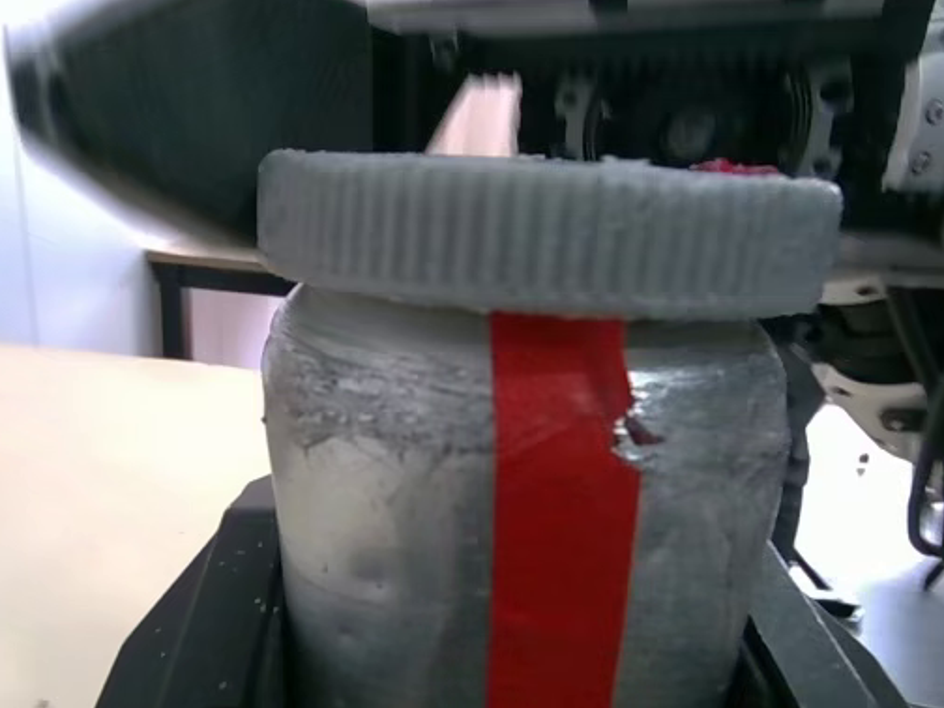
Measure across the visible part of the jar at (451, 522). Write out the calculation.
Actual size: about 4.2 cm
Edges: (278, 522), (772, 522)
Size in the image = 772 - 278 = 494 px
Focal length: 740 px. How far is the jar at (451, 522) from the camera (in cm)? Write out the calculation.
Distance = focal length * actual size / size in the image = 740 * 4.2 / 494 = 6.3 cm
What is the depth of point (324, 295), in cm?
6.2
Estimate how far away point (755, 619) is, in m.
0.065
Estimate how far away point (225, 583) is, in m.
0.067
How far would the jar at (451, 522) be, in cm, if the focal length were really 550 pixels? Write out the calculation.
Distance = focal length * actual size / size in the image = 550 * 4.2 / 494 = 4.7 cm
